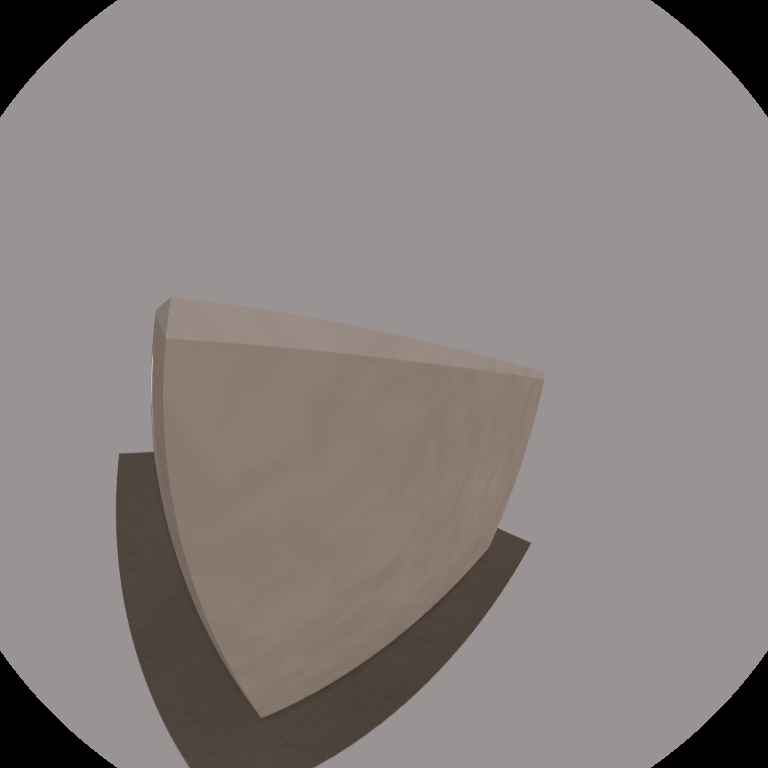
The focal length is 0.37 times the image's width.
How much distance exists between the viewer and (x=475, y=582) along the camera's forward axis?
104.47 inches

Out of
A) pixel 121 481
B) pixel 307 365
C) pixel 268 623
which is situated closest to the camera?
pixel 307 365

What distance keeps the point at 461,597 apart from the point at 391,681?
132.8 centimetres

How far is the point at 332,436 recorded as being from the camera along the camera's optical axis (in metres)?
0.798

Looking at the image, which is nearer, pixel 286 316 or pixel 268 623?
pixel 286 316

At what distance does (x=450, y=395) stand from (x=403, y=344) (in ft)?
1.453

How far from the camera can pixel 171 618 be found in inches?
52.07

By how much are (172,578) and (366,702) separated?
6.940 feet

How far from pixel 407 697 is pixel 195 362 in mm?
2624

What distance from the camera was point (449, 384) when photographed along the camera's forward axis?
1.229 metres

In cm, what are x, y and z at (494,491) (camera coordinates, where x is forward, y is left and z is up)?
(242.9, -106.0, -103.1)

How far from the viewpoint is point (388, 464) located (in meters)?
1.033

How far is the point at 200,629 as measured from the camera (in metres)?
1.366

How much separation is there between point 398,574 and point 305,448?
118.0 centimetres

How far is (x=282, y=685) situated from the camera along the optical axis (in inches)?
34.16

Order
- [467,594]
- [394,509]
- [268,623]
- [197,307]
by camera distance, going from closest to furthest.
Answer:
1. [197,307]
2. [268,623]
3. [394,509]
4. [467,594]

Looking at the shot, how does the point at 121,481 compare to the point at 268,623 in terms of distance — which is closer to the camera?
the point at 268,623

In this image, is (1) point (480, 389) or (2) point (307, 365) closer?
(2) point (307, 365)

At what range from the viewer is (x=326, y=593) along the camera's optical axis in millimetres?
949

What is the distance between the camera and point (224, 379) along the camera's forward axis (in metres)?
0.534

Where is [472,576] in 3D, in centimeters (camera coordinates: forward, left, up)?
(276.0, -107.8, -234.4)

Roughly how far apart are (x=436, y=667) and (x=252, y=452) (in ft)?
8.335

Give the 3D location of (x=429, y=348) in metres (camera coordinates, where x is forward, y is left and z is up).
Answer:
(1.052, -0.172, 0.134)
